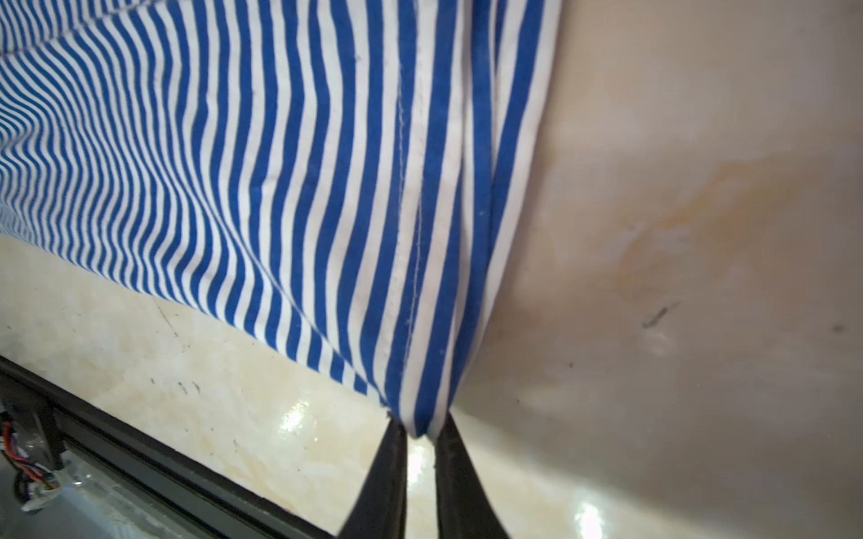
Query: pointing line of jaws within 5 cm of the cloth at (271, 160)
Result: No.
Query: In this picture, how far from the camera is the cloth at (271, 160)? Answer in cm. Number only.
Result: 10.1
